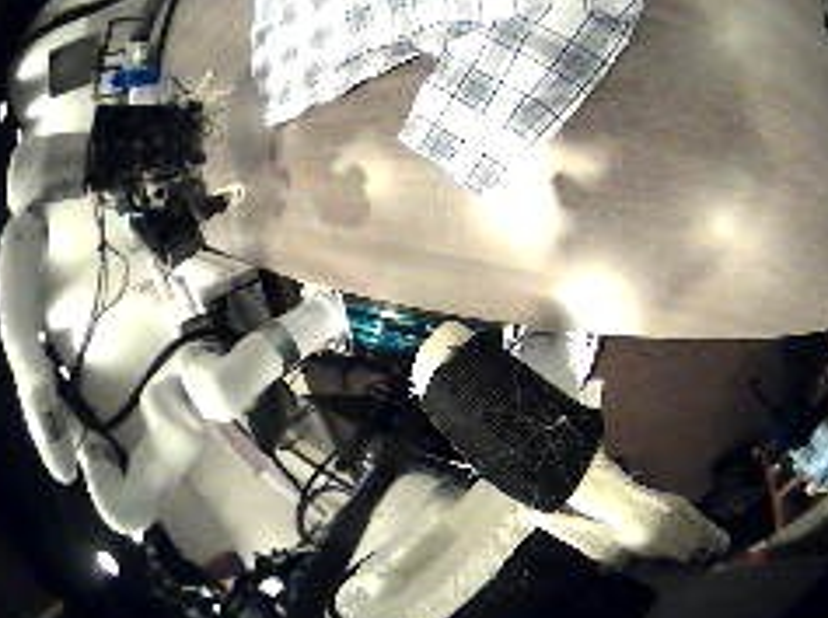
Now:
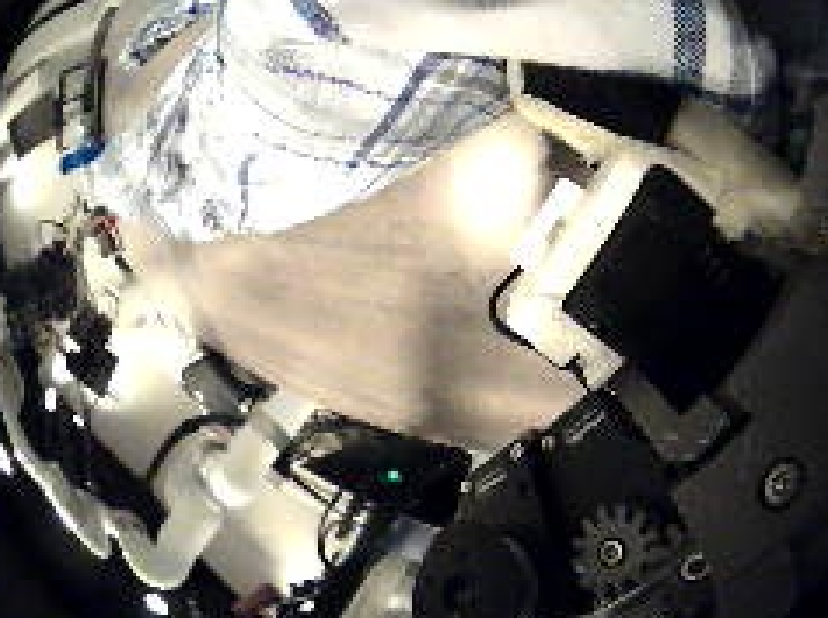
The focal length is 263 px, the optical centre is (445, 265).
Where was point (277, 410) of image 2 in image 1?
[293, 324]
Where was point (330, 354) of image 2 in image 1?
[402, 192]
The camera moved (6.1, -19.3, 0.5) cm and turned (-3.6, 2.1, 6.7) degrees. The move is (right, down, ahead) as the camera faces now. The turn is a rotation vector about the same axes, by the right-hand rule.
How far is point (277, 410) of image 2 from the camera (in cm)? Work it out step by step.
Same point in image 1: (293, 324)
Lens distortion: too large to triangulate
Depth ≈ 45.2 cm
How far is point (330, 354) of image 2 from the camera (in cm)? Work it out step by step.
Same point in image 1: (402, 192)
Lens distortion: too large to triangulate
Depth ≈ 27.4 cm
